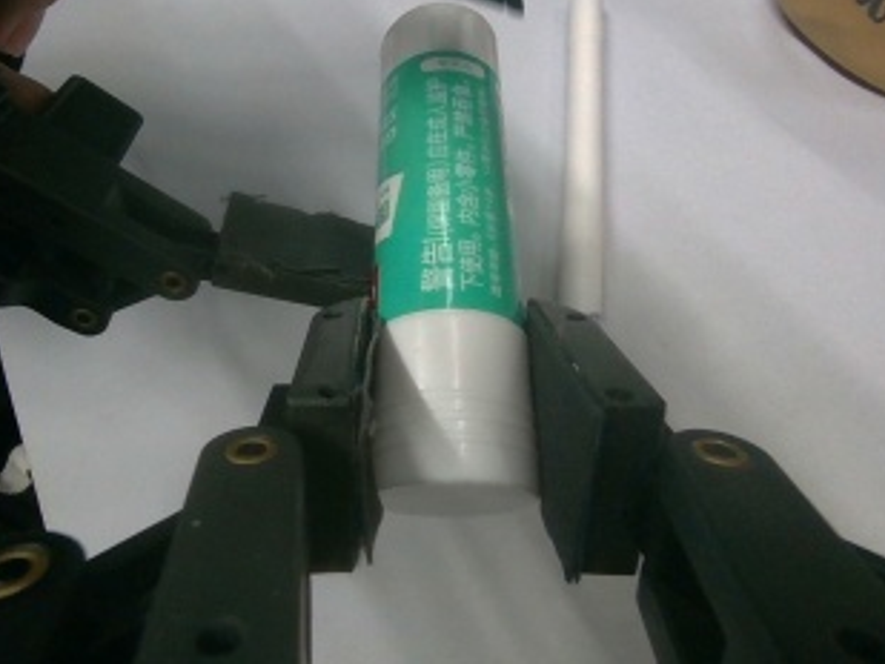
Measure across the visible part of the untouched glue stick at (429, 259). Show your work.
Physical size ≈ 1.8 cm
Edge pixels: (376, 259), (511, 259)
Apparent size = 511 − 376 = 135 px
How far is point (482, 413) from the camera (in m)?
0.07
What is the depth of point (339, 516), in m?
0.07
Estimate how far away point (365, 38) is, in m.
0.26
